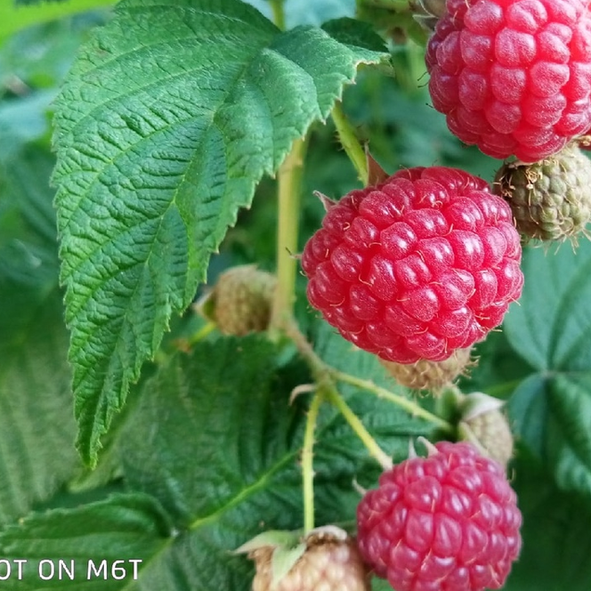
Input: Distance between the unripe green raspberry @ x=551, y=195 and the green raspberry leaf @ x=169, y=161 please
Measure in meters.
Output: About 0.039 metres.
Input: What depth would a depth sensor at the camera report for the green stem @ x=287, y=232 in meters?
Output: The green stem @ x=287, y=232 sits about 0.123 metres away.
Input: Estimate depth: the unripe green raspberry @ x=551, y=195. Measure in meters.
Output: The camera is 0.107 metres from the unripe green raspberry @ x=551, y=195.
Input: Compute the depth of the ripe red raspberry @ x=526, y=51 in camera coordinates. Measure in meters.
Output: The depth is 0.099 metres.
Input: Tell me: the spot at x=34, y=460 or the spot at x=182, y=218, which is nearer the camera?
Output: That's the spot at x=182, y=218.
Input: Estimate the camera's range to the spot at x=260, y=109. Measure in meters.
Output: The spot at x=260, y=109 sits about 0.094 metres away.
